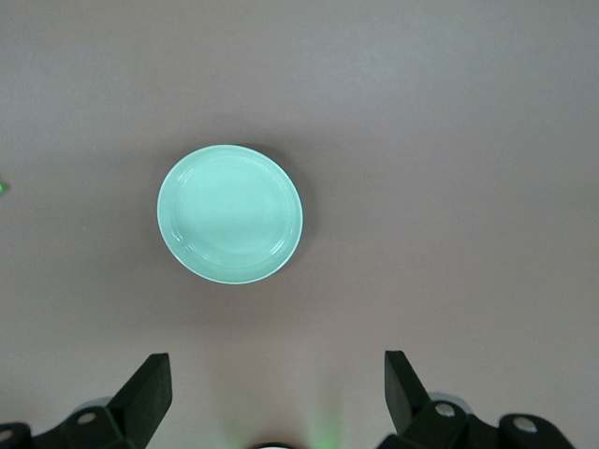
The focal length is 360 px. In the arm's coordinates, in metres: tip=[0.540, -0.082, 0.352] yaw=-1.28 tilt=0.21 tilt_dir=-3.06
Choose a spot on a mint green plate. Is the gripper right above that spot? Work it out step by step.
Mint green plate: pixel (229, 206)
Going straight down, the gripper lands at: (302, 188)
Offset right in the picture ≈ -0.101 m
Offset up in the picture ≈ -0.024 m
Picture right, in the arm's axes = (cos(yaw), sin(yaw)) = (cos(-1.28), sin(-1.28)) = (0.287, -0.958)
Picture up, in the arm's axes = (-sin(yaw), cos(yaw)) = (0.958, 0.287)
Move = offset right · picture right + offset up · picture up = -0.101 · (0.287, -0.958) + (-0.024) · (0.958, 0.287) = (-0.052, 0.090) m
New position = tip + move = (0.540, -0.082) + (-0.052, 0.090) = (0.488, 0.008) m
Distance to move = √((-0.052)² + 0.090²) = 0.104 m
Lined up (within 0.02 m)? 0.104 ≥ 0.02, so no
